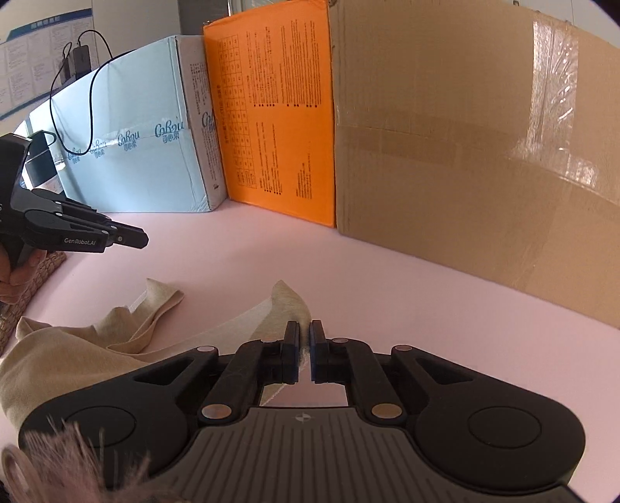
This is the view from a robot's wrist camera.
> Checking: how far is the spot at (328, 185) from my camera right now?
34.3 cm.
> Checking: how far is the pink tabletop near (349, 279) from my camera right now?
30.2 cm.
> Checking: how far is the beige garment near (78, 348) from my camera right now?
18.0 cm.
> Checking: how far is the spot at (181, 40) from my camera right now?
27.7 cm.
